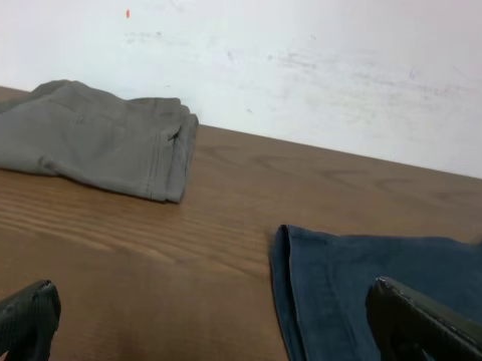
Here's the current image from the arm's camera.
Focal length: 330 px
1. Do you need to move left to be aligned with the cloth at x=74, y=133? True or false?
true
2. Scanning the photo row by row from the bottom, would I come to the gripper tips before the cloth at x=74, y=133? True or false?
true
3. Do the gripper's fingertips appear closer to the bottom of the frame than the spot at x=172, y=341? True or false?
false
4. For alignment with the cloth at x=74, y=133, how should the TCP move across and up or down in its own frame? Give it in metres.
0.18 left; 0.06 down
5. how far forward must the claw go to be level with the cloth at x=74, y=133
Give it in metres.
0.34
